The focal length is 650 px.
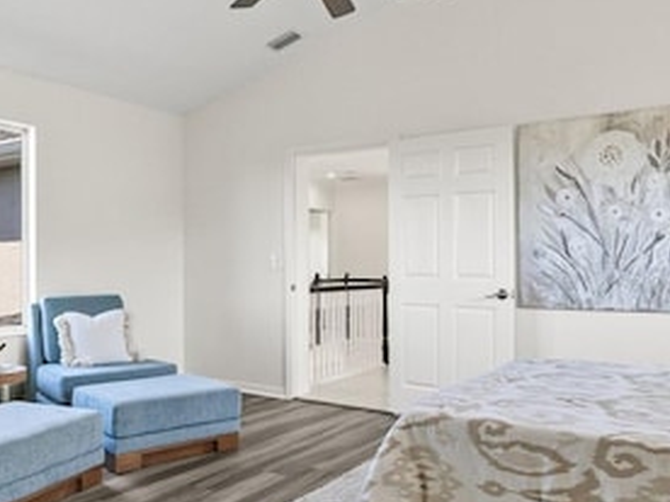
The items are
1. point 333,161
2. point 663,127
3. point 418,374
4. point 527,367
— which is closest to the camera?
point 527,367

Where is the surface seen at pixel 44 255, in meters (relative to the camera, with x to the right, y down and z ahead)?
(-2.34, 0.04, 5.07)

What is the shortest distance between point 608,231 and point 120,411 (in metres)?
3.36

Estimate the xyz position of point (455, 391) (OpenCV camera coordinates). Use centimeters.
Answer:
(45, 54, 253)

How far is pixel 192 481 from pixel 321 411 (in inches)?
76.8

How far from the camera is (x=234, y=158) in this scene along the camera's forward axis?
6.18 m

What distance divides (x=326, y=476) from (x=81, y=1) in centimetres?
337

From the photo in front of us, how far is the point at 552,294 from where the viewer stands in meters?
4.75

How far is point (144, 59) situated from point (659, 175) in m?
3.83

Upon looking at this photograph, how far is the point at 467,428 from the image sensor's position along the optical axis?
82.3 inches

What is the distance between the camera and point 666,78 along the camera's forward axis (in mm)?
4417

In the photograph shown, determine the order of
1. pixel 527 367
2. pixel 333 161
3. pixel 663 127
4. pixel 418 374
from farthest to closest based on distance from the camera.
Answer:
pixel 333 161, pixel 418 374, pixel 663 127, pixel 527 367

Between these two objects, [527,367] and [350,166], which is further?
[350,166]

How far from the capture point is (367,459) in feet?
13.3

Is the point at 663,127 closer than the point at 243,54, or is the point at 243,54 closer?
the point at 663,127

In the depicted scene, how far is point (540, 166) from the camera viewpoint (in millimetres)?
4800

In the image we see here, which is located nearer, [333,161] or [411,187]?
[411,187]

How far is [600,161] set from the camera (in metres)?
4.58

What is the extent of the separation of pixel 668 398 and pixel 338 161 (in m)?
5.51

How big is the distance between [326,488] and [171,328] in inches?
129

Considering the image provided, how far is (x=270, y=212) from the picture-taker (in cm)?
597

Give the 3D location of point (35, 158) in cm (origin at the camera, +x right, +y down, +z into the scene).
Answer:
(-239, -73, 503)

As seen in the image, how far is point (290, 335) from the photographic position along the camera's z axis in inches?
231
